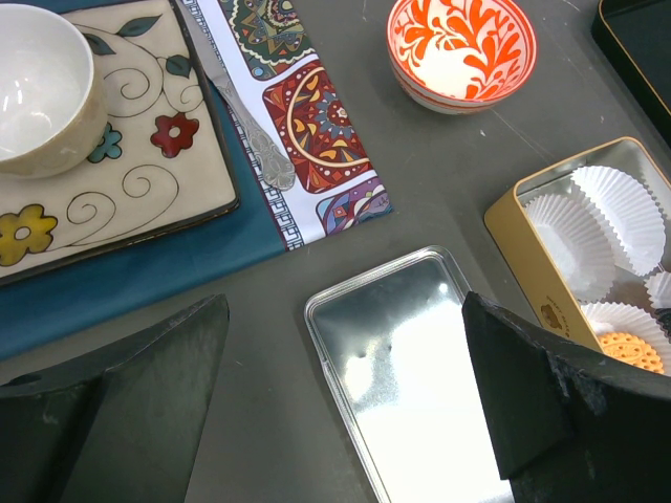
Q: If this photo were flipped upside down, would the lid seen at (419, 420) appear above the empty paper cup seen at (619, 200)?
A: yes
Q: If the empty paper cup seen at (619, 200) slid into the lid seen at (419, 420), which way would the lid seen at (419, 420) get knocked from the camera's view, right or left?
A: left
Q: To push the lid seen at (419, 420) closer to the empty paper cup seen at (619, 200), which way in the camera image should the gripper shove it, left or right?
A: right
